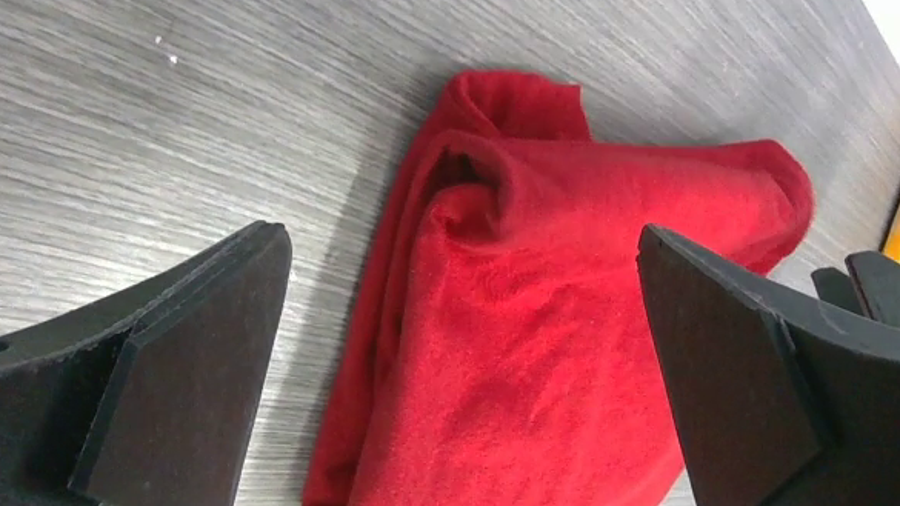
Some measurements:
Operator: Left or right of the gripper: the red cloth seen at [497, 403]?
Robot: right
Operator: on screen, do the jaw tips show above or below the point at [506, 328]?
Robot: above
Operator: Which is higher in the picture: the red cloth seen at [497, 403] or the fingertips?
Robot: the fingertips
